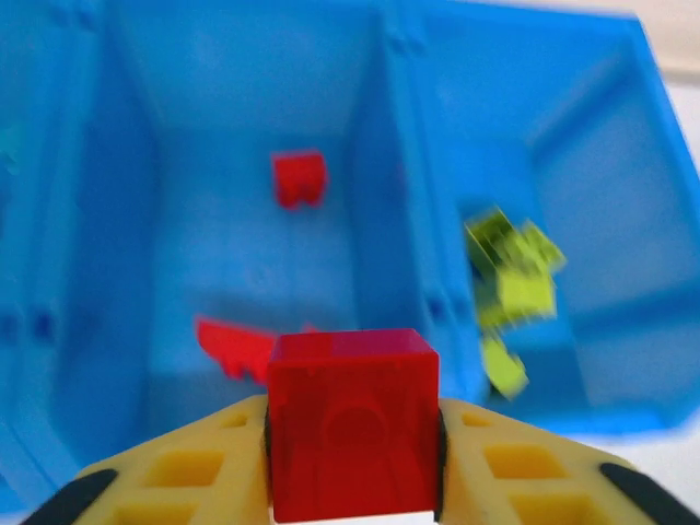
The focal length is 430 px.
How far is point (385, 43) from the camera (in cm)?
21.3
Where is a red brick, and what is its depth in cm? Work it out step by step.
Pixel: (352, 420)
Opposite edges: (269, 427), (438, 424)
Apparent size = sqrt((438 - 269)^2 + (427 - 424)^2) = 169 px
Real size: about 3.1 cm
Distance from the camera = focal length * real size / apparent size = 430 * 3.1 / 169 = 7.9 cm
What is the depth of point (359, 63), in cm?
24.6
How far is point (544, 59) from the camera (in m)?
0.263
